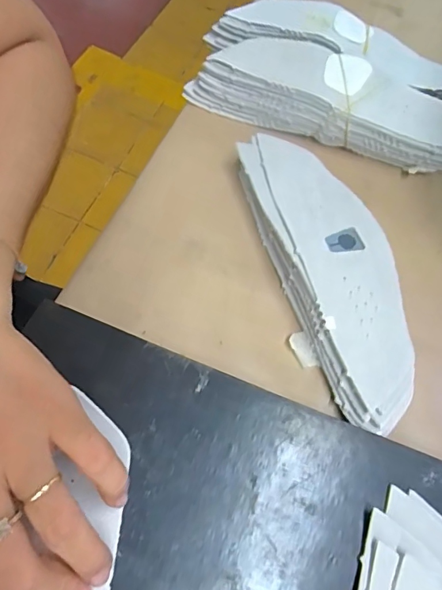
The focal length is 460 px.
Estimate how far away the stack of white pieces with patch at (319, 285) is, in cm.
30.3
